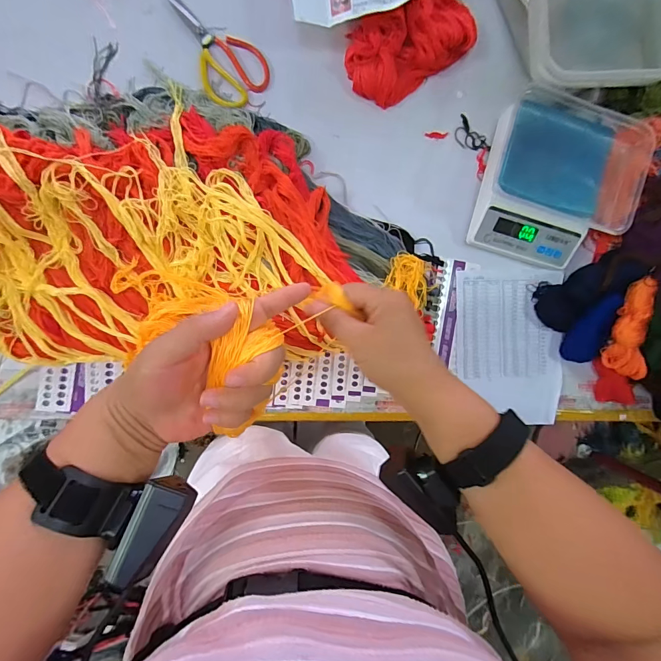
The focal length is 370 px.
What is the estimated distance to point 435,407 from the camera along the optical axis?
0.277 m

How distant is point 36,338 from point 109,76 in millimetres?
437

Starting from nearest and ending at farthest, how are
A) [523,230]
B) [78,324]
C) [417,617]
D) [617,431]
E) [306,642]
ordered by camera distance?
[306,642] → [417,617] → [78,324] → [523,230] → [617,431]

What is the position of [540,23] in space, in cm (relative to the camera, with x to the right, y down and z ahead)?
(32.5, -47.5, 58.5)

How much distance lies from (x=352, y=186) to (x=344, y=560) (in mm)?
581

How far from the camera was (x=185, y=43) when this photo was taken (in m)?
0.621

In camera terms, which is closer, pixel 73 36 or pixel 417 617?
pixel 417 617

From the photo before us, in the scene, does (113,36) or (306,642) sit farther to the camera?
(113,36)

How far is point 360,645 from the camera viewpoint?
0.676 feet

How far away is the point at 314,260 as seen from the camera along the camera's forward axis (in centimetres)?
60.3

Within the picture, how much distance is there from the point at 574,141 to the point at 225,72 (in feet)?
1.927

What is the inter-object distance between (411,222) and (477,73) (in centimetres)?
30.0

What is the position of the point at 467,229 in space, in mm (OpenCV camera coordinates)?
(251, -186, 688)

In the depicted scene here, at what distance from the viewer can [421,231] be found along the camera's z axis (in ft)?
2.241

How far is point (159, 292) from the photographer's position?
1.890 feet

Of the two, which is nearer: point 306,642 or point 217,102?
point 306,642

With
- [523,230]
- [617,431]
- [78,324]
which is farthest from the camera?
[617,431]

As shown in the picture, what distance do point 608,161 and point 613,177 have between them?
35 millimetres

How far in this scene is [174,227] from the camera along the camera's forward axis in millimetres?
561

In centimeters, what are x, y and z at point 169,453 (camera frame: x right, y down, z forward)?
(-52.9, 40.3, 122.0)

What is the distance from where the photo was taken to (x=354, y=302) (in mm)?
309

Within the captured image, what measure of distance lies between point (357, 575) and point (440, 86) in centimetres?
76.3

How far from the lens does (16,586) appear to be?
0.221m
